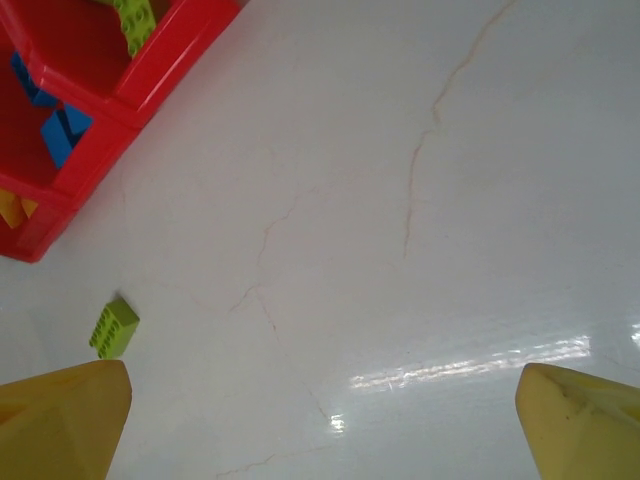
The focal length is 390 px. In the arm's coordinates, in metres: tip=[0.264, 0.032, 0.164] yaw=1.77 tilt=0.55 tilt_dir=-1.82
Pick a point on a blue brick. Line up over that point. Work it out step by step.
Blue brick: at (58, 137)
Where the gripper would land: (451, 246)
Error right in the image ≈ -0.319 m
Error up in the image ≈ 0.061 m
Image right, in the arm's axes = (cos(yaw), sin(yaw)) = (cos(1.77), sin(1.77)) = (-0.198, 0.980)
Image up, in the arm's axes = (-sin(yaw), cos(yaw)) = (-0.980, -0.198)
Move = error right × image right + error up × image up = -0.319 × (-0.198, 0.980) + 0.061 × (-0.980, -0.198) = (0.003, -0.325) m
New position = tip + move = (0.264, 0.032) + (0.003, -0.325) = (0.267, -0.293) m
Distance to move = √(0.003² + (-0.325)²) = 0.325 m
Already lined up (within 0.02 m)? 0.325 ≥ 0.02, so no
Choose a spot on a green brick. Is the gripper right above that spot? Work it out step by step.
Green brick: at (116, 325)
Where the gripper would land: (451, 246)
Error right in the image ≈ -0.297 m
Error up in the image ≈ -0.113 m
Image right, in the arm's axes = (cos(yaw), sin(yaw)) = (cos(1.77), sin(1.77)) = (-0.198, 0.980)
Image up, in the arm's axes = (-sin(yaw), cos(yaw)) = (-0.980, -0.198)
Move = error right × image right + error up × image up = -0.297 × (-0.198, 0.980) + (-0.113) × (-0.980, -0.198) = (0.170, -0.269) m
New position = tip + move = (0.264, 0.032) + (0.170, -0.269) = (0.434, -0.237) m
Distance to move = √(0.170² + (-0.269)²) = 0.318 m
Lined up (within 0.02 m)? 0.318 ≥ 0.02, so no
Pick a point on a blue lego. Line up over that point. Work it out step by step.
Blue lego: at (38, 100)
Where the gripper would land: (451, 246)
Error right in the image ≈ -0.361 m
Error up in the image ≈ 0.093 m
Image right, in the arm's axes = (cos(yaw), sin(yaw)) = (cos(1.77), sin(1.77)) = (-0.198, 0.980)
Image up, in the arm's axes = (-sin(yaw), cos(yaw)) = (-0.980, -0.198)
Move = error right × image right + error up × image up = -0.361 × (-0.198, 0.980) + 0.093 × (-0.980, -0.198) = (-0.020, -0.372) m
New position = tip + move = (0.264, 0.032) + (-0.020, -0.372) = (0.244, -0.340) m
Distance to move = √((-0.020)² + (-0.372)²) = 0.373 m
Already lined up (within 0.02 m)? 0.373 ≥ 0.02, so no
